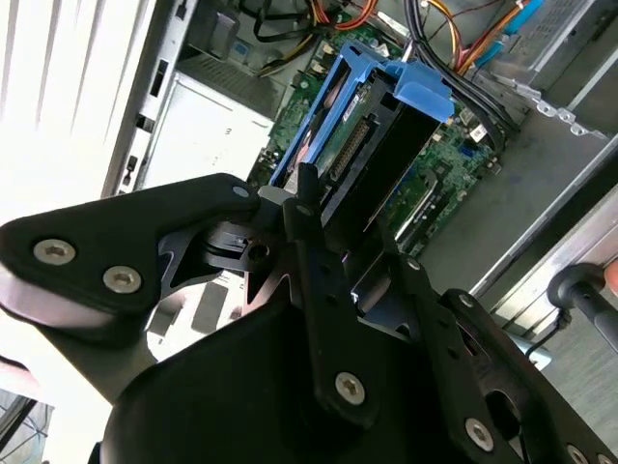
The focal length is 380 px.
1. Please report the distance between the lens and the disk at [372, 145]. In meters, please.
around 0.127 meters
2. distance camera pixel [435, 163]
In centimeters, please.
around 45.2 centimeters
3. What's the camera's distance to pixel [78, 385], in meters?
around 0.063 meters
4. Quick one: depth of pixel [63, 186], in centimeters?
around 49.4 centimeters
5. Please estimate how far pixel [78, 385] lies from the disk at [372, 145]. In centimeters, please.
around 10.3 centimeters
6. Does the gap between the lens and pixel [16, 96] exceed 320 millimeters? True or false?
true
